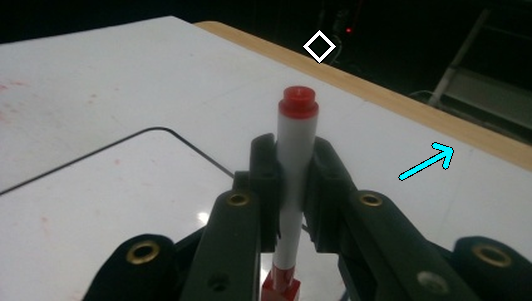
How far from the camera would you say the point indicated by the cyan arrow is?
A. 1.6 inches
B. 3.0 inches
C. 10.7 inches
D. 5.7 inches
C. 10.7 inches
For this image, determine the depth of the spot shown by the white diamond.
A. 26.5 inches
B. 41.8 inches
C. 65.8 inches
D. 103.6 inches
C. 65.8 inches
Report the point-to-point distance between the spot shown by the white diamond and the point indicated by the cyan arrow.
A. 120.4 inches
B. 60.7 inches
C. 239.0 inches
B. 60.7 inches
